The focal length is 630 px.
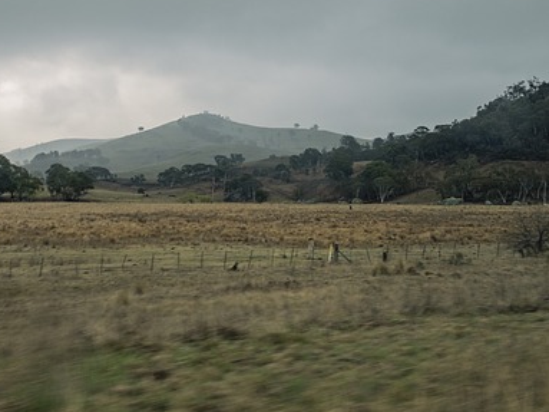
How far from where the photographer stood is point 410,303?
12716 millimetres

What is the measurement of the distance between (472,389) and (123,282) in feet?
54.1

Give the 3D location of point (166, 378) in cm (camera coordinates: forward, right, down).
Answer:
(768, -130, 208)

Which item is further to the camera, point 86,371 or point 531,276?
point 531,276

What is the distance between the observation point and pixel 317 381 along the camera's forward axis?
7.34m

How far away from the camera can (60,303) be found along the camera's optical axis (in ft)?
52.6

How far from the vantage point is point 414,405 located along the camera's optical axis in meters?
6.04

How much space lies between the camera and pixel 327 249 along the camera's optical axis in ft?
118

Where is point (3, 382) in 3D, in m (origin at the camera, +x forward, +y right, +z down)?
(6.57, -2.80, 1.82)

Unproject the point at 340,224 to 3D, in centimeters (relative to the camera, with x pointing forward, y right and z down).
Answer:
(5620, 590, 167)

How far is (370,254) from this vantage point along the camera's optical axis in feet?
106

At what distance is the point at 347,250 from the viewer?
35.4m

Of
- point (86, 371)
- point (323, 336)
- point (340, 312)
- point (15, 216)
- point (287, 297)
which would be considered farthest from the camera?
point (15, 216)

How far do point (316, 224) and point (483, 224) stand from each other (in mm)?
14576

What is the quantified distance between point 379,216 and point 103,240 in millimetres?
38793

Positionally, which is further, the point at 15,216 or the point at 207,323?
the point at 15,216

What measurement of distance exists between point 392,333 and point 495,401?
4088 millimetres

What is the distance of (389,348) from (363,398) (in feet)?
8.49

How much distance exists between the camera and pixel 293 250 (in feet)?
110

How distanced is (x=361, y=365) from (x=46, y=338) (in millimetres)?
4110

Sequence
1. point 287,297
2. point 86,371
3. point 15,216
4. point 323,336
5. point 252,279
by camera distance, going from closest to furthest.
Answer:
point 86,371 → point 323,336 → point 287,297 → point 252,279 → point 15,216

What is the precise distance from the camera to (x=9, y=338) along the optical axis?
8504 millimetres

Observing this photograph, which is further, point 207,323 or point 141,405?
point 207,323
